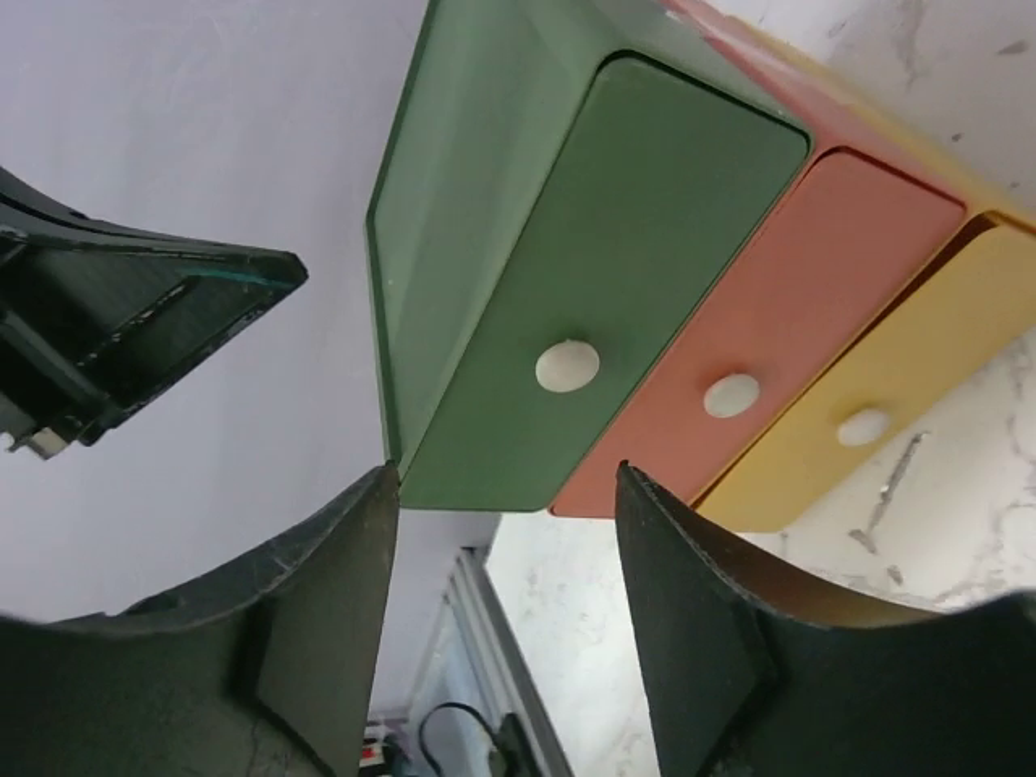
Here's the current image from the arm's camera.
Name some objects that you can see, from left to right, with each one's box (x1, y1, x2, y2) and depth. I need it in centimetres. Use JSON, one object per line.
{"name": "green drawer box", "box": [367, 0, 809, 512], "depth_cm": 16.7}
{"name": "yellow drawer box", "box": [698, 222, 1036, 531], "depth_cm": 23.2}

